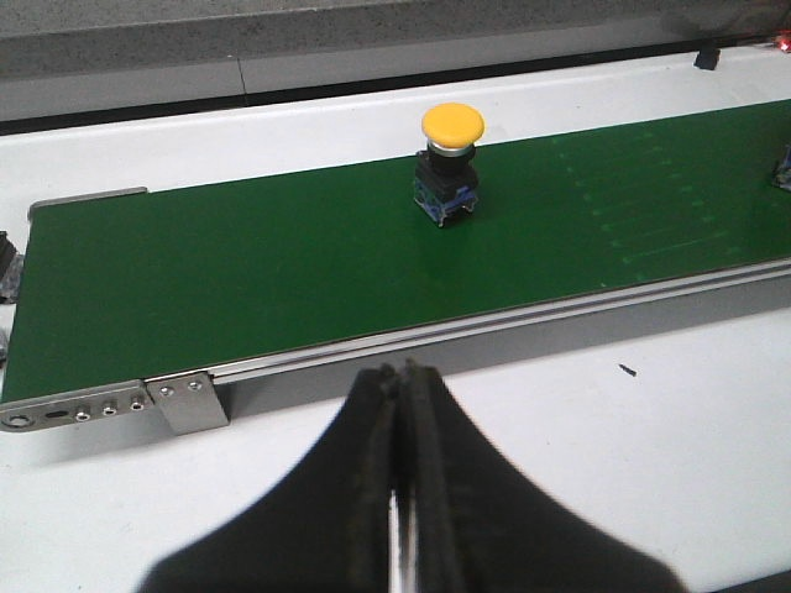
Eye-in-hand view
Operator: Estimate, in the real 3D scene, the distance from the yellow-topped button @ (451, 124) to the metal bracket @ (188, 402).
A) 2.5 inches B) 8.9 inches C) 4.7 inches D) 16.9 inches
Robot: B
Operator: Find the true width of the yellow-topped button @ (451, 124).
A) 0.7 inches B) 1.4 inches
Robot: B
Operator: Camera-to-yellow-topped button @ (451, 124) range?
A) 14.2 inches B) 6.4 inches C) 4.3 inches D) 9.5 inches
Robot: A
